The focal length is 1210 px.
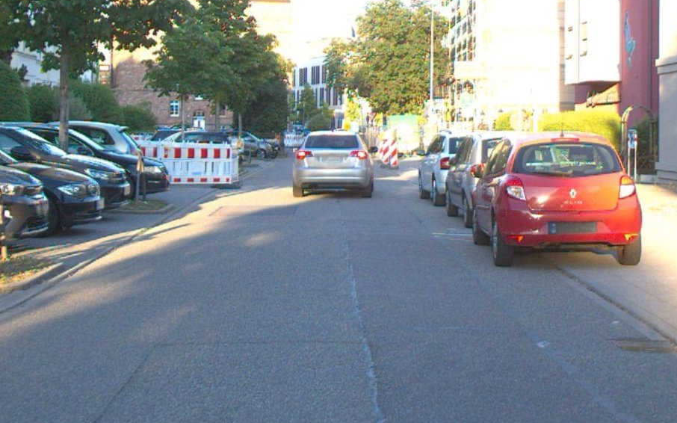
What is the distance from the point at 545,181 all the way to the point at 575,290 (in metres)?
1.89

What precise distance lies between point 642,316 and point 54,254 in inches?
308

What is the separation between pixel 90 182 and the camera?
17.4 metres

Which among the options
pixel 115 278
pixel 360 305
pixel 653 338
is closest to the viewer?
pixel 653 338

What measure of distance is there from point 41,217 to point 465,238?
601cm

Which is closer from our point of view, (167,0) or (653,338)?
(653,338)

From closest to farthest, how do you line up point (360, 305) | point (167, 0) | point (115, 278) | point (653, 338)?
point (653, 338) < point (360, 305) < point (115, 278) < point (167, 0)

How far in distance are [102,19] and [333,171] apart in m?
6.08

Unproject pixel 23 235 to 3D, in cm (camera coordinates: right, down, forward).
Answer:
(-377, 26, 1461)

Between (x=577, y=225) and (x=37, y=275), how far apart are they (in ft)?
19.4

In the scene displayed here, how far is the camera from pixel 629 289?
39.3ft

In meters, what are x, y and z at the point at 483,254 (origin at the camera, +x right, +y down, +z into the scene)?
(1.83, 0.52, 15.26)

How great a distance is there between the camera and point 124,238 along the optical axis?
57.5 feet

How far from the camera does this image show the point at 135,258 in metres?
15.0

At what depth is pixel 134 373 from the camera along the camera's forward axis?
316 inches

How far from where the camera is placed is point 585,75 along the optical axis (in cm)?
5211

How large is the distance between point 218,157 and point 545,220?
19007 millimetres

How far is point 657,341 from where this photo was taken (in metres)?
9.36

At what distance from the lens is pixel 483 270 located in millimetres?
13468

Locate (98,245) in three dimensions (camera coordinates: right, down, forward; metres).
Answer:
(-3.26, 0.43, 16.57)

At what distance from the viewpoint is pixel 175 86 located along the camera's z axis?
1597 inches

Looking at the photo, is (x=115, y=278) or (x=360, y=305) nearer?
(x=360, y=305)
